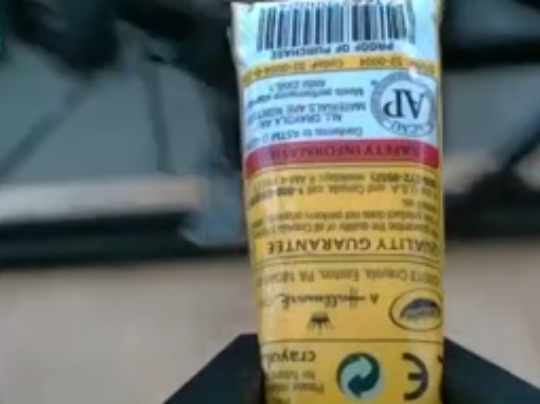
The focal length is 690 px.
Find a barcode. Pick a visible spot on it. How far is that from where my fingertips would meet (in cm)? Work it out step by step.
Where the fingertips would meet: at (342, 357), depth ~ 11.0 cm
Barcode: at (295, 26), depth ~ 9.9 cm
Ahead = object depth - fingertip depth = 9.9 - 11.0 = -1.1 cm
Right of the fingertips ~ -0.8 cm
Down from the fingertips ~ -5.0 cm
Total distance = sqrt(ahead**2 + right**2 + down**2) = sqrt((-1.1)**2 + (-0.8)**2 + (-5.0)**2) = 5.2 cm
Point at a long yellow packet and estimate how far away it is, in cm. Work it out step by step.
Position in the image: (337, 53)
Edges: (259, 306), (441, 300)
Size in pixels = sqrt((441 - 259)**2 + (306 - 300)**2) = 182 px
Physical size ~ 2.4 cm
Depth = focal length * physical size / size in pixels = 690 * 2.4 / 182 = 9.1 cm
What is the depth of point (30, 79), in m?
4.199
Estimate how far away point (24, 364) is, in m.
0.491
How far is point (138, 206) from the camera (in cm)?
66.4
